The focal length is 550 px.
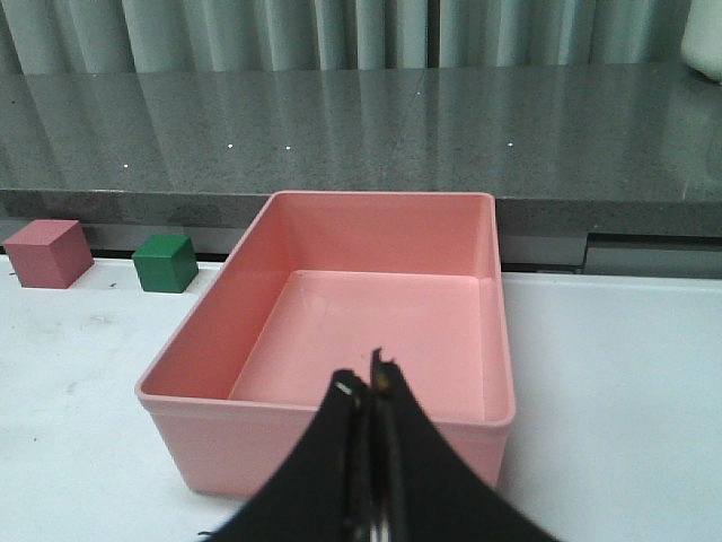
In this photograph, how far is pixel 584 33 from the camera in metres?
1.090

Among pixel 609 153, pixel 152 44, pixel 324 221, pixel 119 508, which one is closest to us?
pixel 119 508

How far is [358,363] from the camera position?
1.690 ft

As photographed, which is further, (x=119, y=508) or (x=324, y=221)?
(x=324, y=221)

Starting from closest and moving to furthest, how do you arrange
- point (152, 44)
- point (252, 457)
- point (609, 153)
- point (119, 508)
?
1. point (252, 457)
2. point (119, 508)
3. point (609, 153)
4. point (152, 44)

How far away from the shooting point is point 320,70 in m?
1.183

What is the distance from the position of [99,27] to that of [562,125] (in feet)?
3.391

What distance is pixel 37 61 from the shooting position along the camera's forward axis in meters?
1.302

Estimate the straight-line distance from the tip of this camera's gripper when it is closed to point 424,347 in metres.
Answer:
0.421

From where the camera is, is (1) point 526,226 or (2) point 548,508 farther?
(1) point 526,226

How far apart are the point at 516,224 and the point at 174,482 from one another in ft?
1.371

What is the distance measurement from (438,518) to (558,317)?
53.4 centimetres

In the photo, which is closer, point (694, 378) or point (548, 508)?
point (548, 508)

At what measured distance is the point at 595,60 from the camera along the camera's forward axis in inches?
44.30

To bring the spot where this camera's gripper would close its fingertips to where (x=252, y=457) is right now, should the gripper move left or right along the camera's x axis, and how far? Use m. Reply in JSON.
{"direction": "left", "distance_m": 0.073}

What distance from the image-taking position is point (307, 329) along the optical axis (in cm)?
56.2

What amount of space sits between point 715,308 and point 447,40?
2.523 ft

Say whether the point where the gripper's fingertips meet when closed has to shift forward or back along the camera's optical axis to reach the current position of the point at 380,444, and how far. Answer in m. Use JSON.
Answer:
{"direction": "back", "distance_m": 0.028}

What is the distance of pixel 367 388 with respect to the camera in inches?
4.01

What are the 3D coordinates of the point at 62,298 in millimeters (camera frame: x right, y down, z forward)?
(-340, 47, 646)

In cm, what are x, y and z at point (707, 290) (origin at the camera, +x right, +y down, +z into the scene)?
(36.6, 3.4, 58.6)

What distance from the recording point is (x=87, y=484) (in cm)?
42.2

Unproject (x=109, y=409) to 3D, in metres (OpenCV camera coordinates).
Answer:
(-0.216, 0.132, 0.489)

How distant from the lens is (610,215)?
0.583 metres

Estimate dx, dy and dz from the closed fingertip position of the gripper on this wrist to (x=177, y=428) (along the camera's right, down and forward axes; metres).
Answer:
(-0.120, 0.079, 0.249)

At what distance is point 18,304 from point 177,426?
0.393m

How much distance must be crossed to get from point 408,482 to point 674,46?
1.251 meters
